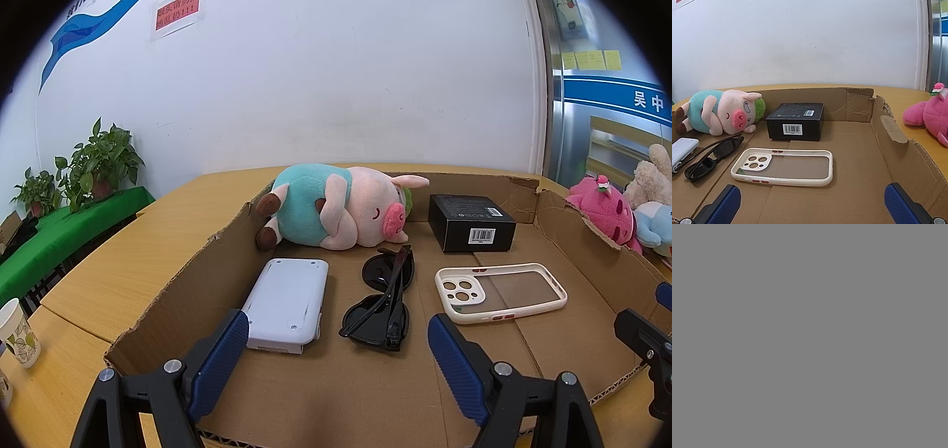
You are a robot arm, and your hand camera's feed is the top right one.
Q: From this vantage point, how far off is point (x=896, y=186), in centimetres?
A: about 9.0 cm
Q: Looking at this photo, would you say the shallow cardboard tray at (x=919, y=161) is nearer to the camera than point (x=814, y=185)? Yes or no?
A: yes
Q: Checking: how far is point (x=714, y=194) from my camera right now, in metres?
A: about 0.193 m
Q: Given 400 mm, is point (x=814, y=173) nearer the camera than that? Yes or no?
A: yes
